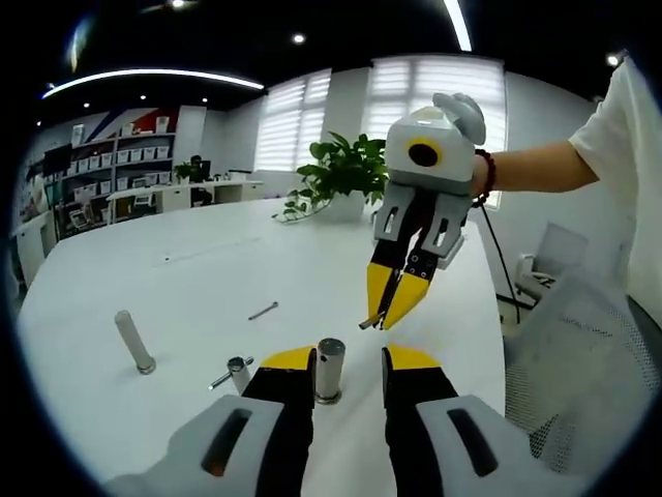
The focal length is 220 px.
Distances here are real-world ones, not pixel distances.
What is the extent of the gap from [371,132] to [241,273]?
2674mm

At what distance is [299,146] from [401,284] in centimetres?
362.2

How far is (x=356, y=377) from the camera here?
7.37 inches

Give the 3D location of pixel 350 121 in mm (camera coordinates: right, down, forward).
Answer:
(58, -1757, 2554)

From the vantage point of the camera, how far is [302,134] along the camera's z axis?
10.263 feet

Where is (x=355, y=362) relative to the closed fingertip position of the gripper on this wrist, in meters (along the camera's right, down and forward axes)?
(0.006, 0.055, 0.090)

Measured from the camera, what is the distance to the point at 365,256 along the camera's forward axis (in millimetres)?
517

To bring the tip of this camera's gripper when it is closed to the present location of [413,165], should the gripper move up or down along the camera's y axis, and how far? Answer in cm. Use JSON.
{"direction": "up", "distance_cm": 12.7}

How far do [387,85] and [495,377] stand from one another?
3.046 m

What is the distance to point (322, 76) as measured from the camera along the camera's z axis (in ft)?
8.760

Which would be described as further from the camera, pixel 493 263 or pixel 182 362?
pixel 493 263

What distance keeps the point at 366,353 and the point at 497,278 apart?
93.54 inches

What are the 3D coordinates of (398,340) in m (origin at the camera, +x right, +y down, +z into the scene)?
(0.065, 0.107, 0.247)

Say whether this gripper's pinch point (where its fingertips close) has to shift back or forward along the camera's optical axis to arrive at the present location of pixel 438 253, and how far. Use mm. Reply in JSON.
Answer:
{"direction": "forward", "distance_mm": 40}

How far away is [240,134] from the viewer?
4073 millimetres

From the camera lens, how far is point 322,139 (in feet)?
9.410

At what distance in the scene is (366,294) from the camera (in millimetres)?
346

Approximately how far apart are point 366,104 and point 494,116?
161.2cm

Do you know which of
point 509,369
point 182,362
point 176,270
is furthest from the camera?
point 176,270

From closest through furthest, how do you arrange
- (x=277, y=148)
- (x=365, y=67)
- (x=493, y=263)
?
(x=493, y=263) → (x=365, y=67) → (x=277, y=148)

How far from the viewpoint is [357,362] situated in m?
0.206

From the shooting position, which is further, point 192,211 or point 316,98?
point 316,98

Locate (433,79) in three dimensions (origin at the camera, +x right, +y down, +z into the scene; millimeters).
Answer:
(1040, -2047, 1811)

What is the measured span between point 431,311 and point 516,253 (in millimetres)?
2230

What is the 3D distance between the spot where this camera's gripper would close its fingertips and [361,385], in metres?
0.092

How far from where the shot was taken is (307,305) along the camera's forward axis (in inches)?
11.65

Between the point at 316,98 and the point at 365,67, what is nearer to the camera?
the point at 365,67
